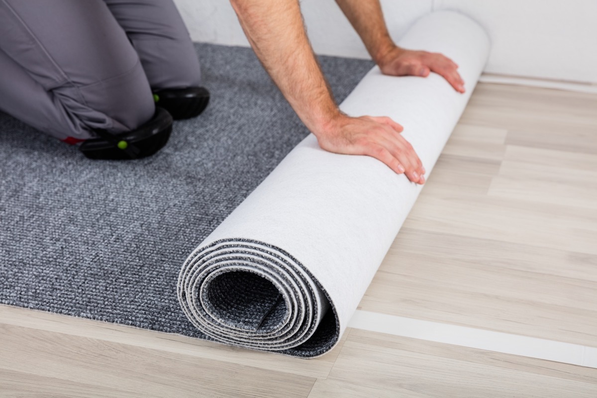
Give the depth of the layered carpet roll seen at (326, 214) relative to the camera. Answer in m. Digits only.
1.49

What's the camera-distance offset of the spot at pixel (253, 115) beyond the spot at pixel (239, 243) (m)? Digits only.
0.73

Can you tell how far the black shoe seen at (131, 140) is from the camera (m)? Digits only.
1.99

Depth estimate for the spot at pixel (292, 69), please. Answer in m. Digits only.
1.61

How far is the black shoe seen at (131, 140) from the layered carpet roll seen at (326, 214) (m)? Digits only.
0.65

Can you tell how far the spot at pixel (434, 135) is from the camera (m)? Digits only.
1.77

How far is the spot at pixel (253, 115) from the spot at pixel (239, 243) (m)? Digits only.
0.78

